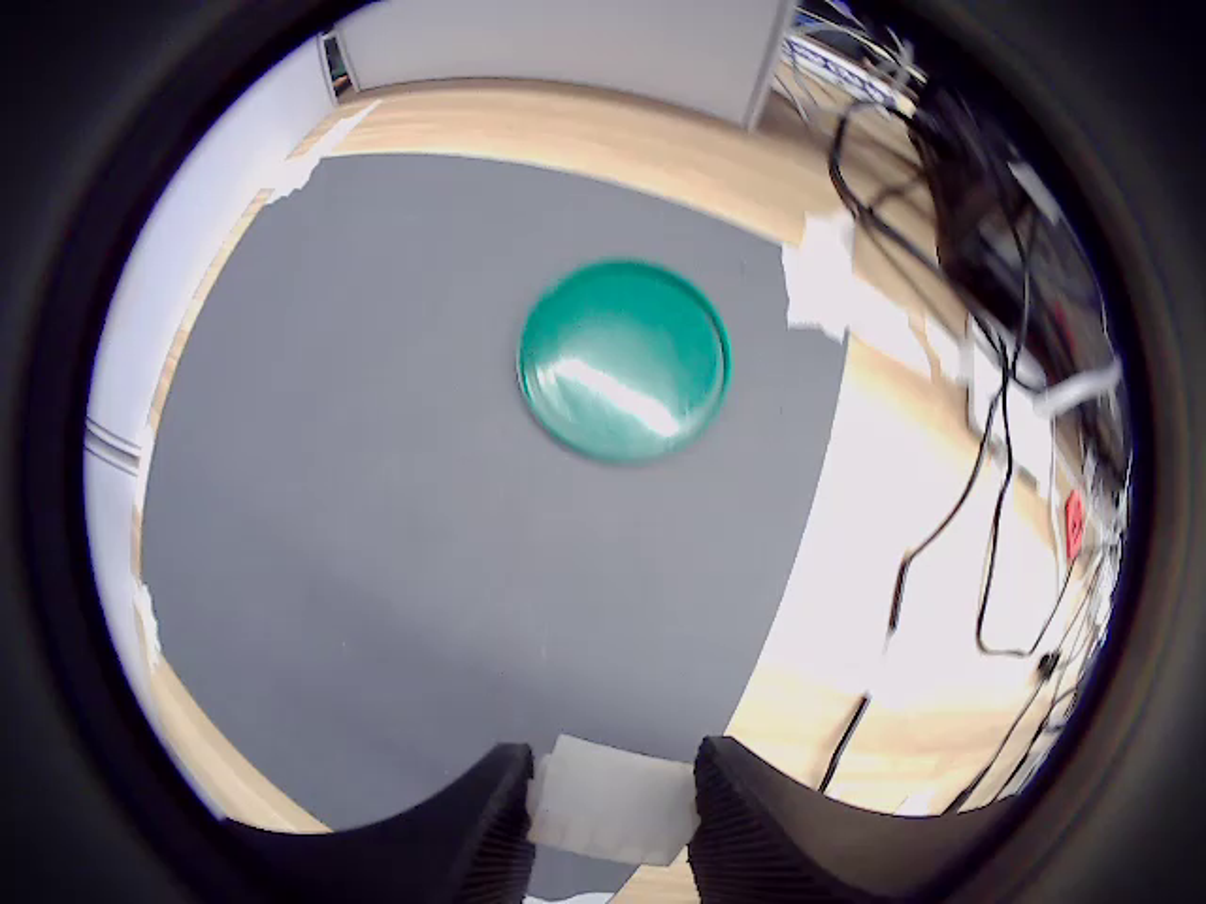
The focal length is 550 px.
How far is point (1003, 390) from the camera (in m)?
0.195
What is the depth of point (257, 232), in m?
0.230
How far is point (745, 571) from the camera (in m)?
0.205
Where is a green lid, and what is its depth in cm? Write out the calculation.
Location: (624, 360)
Edges: (519, 362), (730, 362)
Size in the image = 730 - 519 = 211 px
Physical size ≈ 8.6 cm
Depth = focal length × physical size / size in the image = 550 × 8.6 / 211 = 22.4 cm
